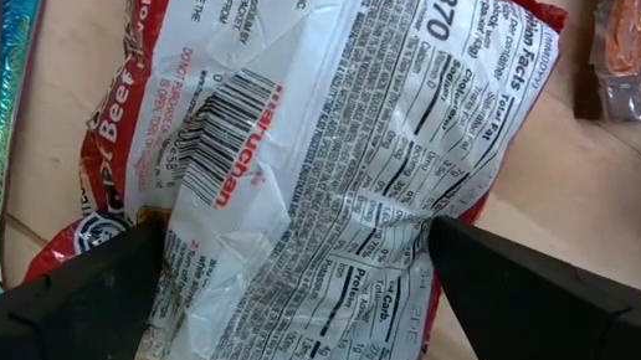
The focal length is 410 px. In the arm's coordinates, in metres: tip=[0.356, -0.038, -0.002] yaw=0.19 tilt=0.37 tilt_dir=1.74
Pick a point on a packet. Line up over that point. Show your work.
Packet: pixel (329, 81)
Where the gripper would land: (308, 241)
Offset right in the picture ≈ 0.002 m
Offset up in the picture ≈ 0.037 m
Picture right, in the arm's axes = (cos(yaw), sin(yaw)) = (cos(0.19), sin(0.19)) = (0.982, 0.189)
Picture up, in the arm's axes = (-sin(yaw), cos(yaw)) = (-0.189, 0.982)
Move = offset right × picture right + offset up × picture up = 0.002 × (0.982, 0.189) + 0.037 × (-0.189, 0.982) = (-0.005, 0.037) m
Goal = tip + move = (0.356, -0.038) + (-0.005, 0.037) = (0.351, -0.001) m
Length of the move = √((-0.005)² + 0.037²) = 0.037 m
Already lined up (within 0.02 m)? 0.037 ≥ 0.02, so no
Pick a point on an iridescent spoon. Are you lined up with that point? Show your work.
Iridescent spoon: pixel (20, 3)
Where the gripper would land: (308, 241)
Offset right in the picture ≈ -0.081 m
Offset up in the picture ≈ 0.066 m
Picture right, in the arm's axes = (cos(yaw), sin(yaw)) = (cos(0.19), sin(0.19)) = (0.982, 0.189)
Picture up, in the arm's axes = (-sin(yaw), cos(yaw)) = (-0.189, 0.982)
Move = offset right × picture right + offset up × picture up = -0.081 × (0.982, 0.189) + 0.066 × (-0.189, 0.982) = (-0.092, 0.050) m
Goal = tip + move = (0.356, -0.038) + (-0.092, 0.050) = (0.264, 0.012) m
Length of the move = √((-0.092)² + 0.050²) = 0.105 m
Lined up (within 0.02 m)? 0.105 ≥ 0.02, so no
